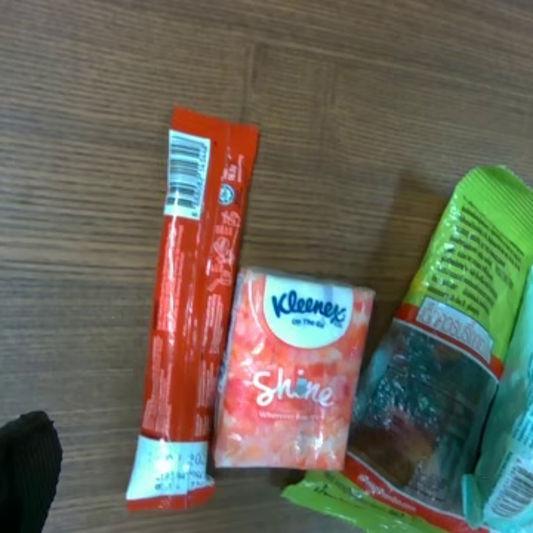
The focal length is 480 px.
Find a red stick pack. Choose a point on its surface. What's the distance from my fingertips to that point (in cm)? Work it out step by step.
Where the fingertips would meet: at (295, 437), depth ≈ 9.5 cm
Red stick pack: at (212, 145), depth ≈ 18.7 cm
Forward = object depth - fingertip depth = 18.7 - 9.5 = 9.2 cm
Right of the fingertips ≈ -3.3 cm
Down from the fingertips ≈ -8.1 cm
Distance = √(forward² + right² + down²) = √(9.2² + (-3.3)² + (-8.1)²) = 12.7 cm
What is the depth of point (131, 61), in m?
0.179
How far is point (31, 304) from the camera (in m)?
0.173
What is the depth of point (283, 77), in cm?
20.1
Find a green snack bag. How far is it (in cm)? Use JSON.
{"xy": [425, 393], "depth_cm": 20.6}
